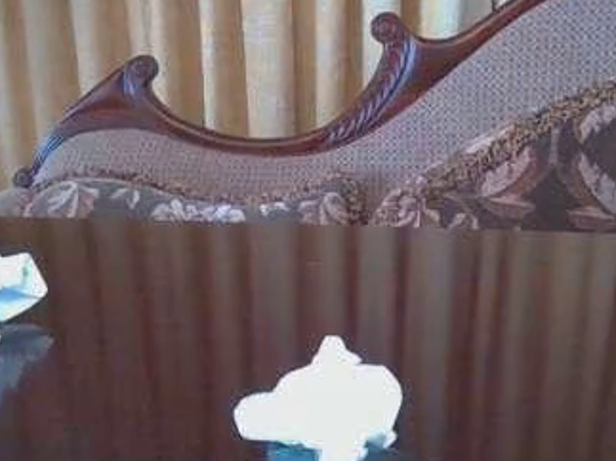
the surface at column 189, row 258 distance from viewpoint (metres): 0.4
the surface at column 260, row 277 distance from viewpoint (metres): 0.4
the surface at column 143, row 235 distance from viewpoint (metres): 0.5
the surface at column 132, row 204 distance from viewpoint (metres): 1.5
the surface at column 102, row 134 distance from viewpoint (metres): 1.7
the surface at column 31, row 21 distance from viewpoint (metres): 2.3
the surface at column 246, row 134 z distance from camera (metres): 2.3
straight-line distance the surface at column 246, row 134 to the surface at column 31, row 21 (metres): 0.7
